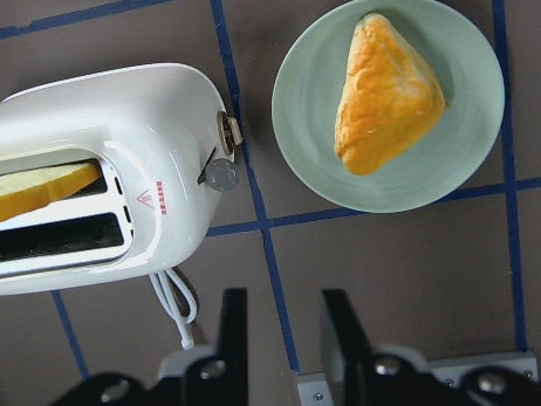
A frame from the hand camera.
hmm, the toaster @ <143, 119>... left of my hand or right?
Left.
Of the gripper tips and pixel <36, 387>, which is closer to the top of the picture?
The gripper tips.
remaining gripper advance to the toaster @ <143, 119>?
20.8 cm.
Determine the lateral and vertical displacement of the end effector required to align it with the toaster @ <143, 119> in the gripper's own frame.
8.0 cm to the left, 4.4 cm up.
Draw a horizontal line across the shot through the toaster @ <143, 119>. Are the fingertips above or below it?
Below.
